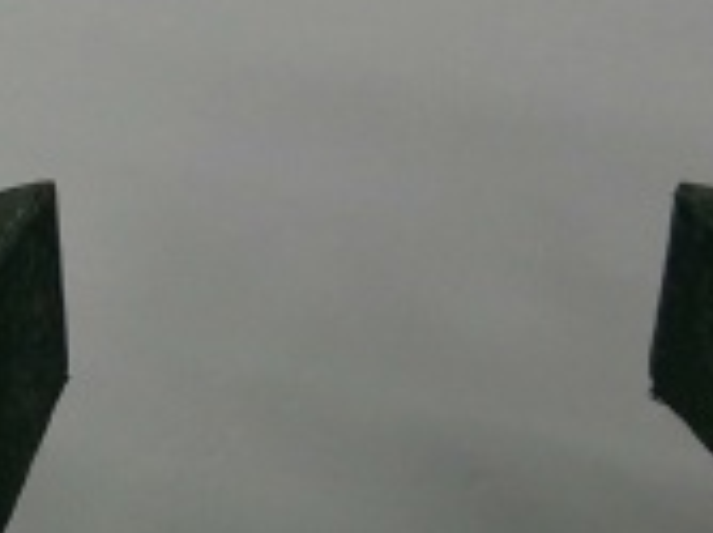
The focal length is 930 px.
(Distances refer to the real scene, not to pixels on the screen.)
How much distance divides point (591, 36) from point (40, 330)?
0.407 feet

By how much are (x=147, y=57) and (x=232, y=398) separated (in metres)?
0.071

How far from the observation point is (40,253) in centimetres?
9.1

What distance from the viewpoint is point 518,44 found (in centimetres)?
17.4

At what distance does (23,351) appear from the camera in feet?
0.279

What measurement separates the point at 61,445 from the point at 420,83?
0.088 meters

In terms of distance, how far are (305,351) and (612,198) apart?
5.7cm

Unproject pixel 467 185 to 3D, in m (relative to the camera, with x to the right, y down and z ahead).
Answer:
(0.018, -0.014, 0.155)

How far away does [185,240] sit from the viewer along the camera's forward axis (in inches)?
5.75

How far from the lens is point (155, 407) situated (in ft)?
0.429

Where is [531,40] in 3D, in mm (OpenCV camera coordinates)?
(33, -43, 174)

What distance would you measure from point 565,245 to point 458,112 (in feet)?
0.103

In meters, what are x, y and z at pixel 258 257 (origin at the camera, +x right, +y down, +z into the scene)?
(-0.016, -0.002, 0.145)

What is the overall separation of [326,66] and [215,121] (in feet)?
0.078

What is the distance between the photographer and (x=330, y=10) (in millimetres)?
177

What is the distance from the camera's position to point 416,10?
0.583 feet

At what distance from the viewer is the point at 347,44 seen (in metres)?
0.172

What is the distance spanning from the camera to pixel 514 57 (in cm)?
17.2
